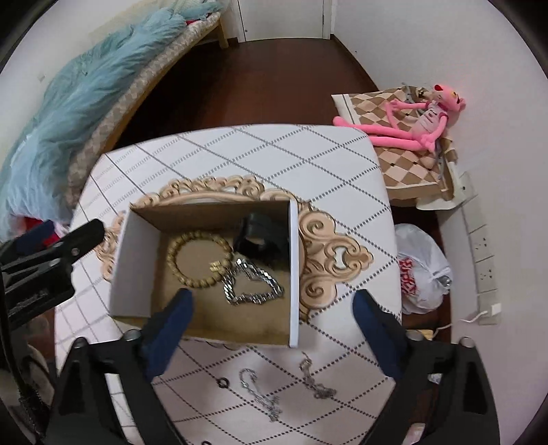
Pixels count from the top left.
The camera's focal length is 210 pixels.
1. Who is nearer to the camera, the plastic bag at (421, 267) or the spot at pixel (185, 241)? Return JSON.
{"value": "spot at pixel (185, 241)"}
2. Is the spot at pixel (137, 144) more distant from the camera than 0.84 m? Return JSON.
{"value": false}
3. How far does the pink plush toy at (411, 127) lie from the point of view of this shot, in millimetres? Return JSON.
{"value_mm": 558}
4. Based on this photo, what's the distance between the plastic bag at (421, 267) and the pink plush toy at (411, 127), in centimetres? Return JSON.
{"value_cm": 48.6}
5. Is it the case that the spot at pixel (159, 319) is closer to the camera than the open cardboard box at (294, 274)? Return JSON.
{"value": true}
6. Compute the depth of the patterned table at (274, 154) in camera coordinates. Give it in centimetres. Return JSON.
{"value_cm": 28.6}
